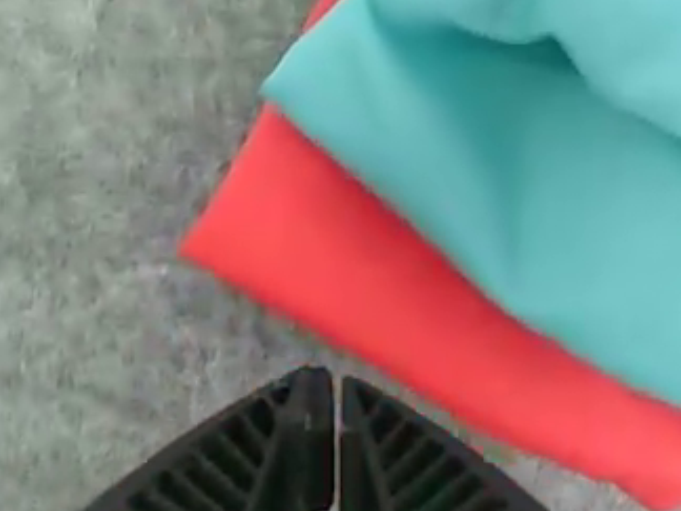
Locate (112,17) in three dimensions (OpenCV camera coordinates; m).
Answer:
(-0.061, -0.063, 0.257)

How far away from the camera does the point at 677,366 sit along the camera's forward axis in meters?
0.208

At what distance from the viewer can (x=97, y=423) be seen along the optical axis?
256 mm

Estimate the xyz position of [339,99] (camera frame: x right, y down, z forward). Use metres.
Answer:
(0.000, -0.035, 0.213)

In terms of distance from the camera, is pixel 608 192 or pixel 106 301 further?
pixel 106 301

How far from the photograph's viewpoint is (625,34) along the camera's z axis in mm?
194

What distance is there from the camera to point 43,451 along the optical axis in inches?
9.99

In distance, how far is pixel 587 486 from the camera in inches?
11.18

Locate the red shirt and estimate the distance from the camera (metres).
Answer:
[406,305], 0.229 metres

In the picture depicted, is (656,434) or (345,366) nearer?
(656,434)

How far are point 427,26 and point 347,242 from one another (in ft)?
0.179

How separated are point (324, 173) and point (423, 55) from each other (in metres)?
0.037

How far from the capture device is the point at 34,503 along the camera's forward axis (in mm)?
253

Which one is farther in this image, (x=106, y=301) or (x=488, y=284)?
(x=106, y=301)

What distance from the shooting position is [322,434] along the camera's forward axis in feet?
0.424

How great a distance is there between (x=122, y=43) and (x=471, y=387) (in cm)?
13.0

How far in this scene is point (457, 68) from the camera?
0.698 ft

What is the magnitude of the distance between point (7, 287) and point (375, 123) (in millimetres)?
108
